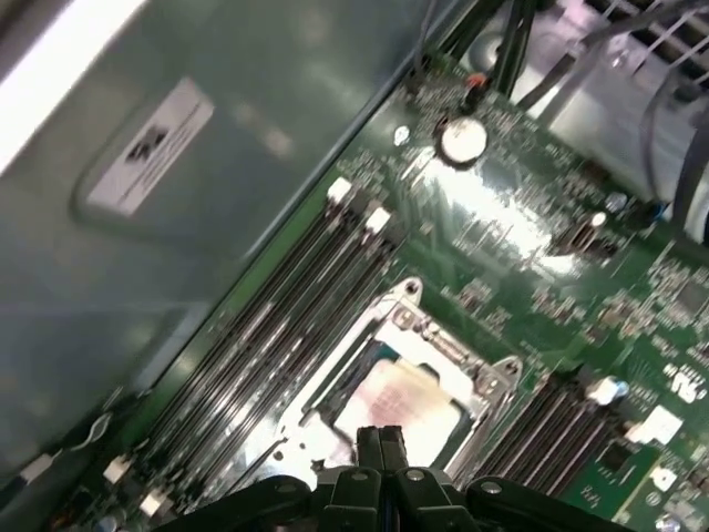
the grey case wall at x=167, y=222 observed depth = 11 centimeters
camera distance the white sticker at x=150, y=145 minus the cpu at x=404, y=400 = -10 centimeters
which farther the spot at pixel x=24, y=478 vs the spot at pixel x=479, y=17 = The spot at pixel x=479, y=17
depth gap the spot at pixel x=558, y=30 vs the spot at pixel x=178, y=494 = 3 centimeters
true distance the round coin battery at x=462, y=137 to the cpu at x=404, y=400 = 12 centimeters
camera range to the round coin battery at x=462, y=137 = 20 centimeters
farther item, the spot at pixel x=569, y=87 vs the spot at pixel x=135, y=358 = The spot at pixel x=569, y=87
